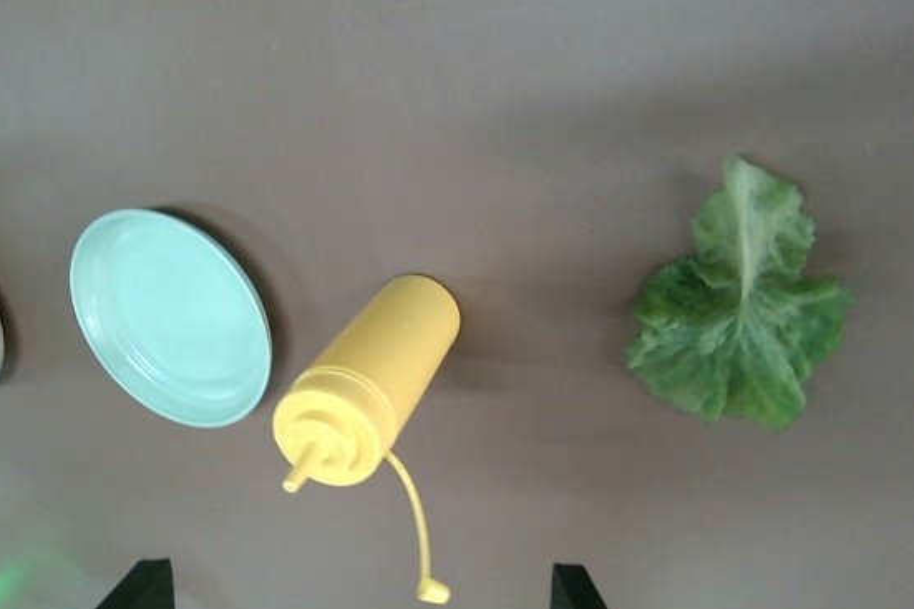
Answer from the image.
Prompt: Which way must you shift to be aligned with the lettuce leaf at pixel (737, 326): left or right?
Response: right

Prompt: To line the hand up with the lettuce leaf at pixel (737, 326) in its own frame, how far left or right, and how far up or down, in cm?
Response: 20.8cm to the right and 4.5cm up

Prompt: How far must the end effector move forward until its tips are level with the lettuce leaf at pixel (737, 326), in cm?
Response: 22.4cm

